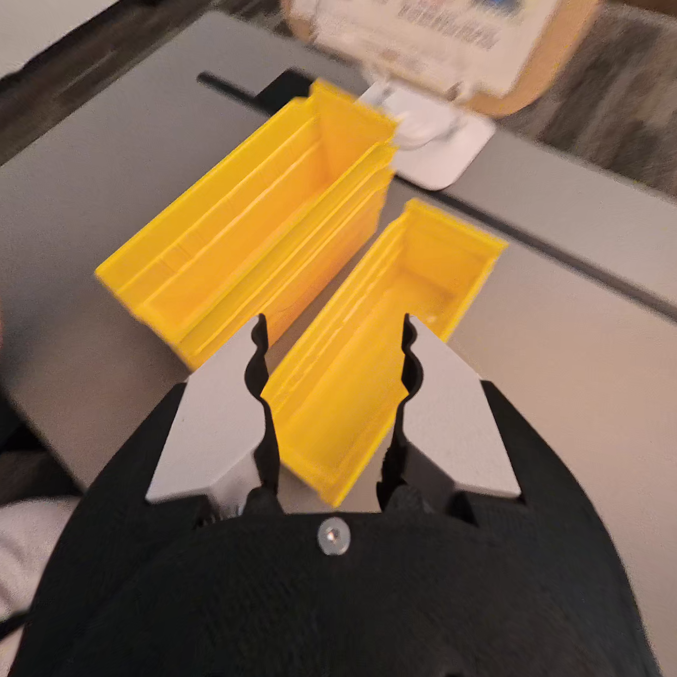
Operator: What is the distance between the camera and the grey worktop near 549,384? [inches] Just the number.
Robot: 12.8
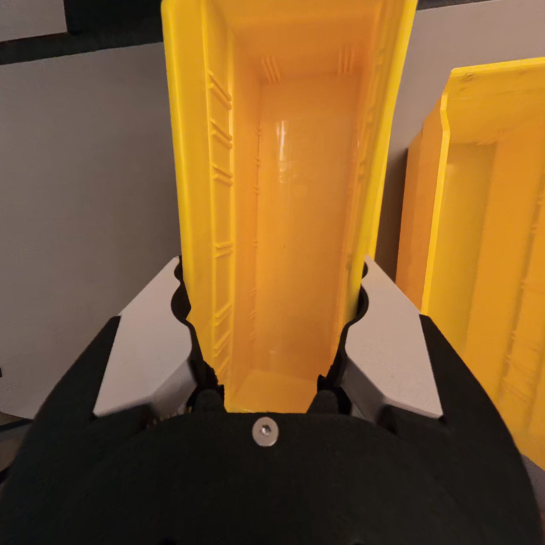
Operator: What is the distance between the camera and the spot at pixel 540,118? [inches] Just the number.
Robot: 7.2
